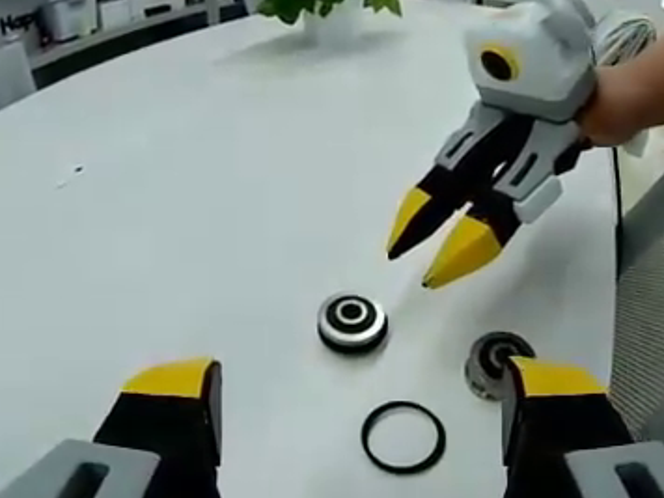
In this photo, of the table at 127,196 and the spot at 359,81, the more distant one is the spot at 359,81.
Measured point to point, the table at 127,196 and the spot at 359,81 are 16.7 inches apart.
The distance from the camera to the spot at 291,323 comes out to 10.4 inches.
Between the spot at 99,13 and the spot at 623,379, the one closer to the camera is the spot at 623,379.
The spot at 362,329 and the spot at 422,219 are 3.2 inches apart.
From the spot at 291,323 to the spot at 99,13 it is 97.4 inches.
